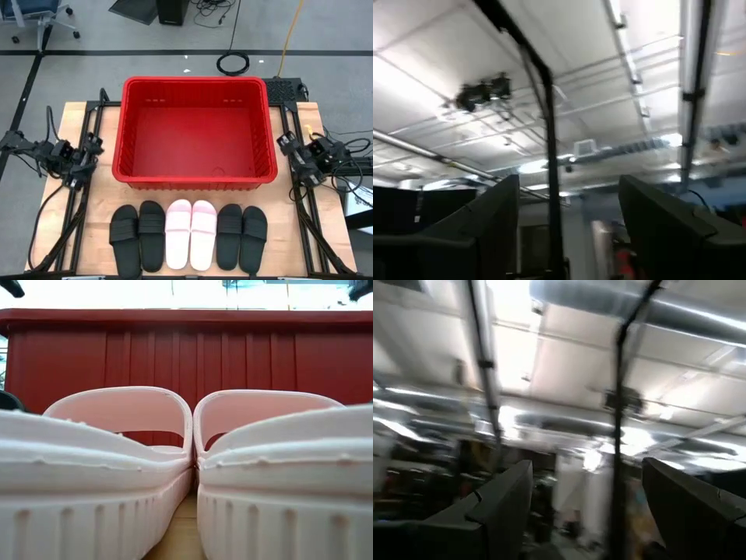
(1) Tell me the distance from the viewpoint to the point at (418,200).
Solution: Around 6.8 ft
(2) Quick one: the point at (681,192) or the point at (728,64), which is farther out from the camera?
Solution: The point at (681,192)
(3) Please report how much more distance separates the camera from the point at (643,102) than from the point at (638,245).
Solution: Around 9.6 ft
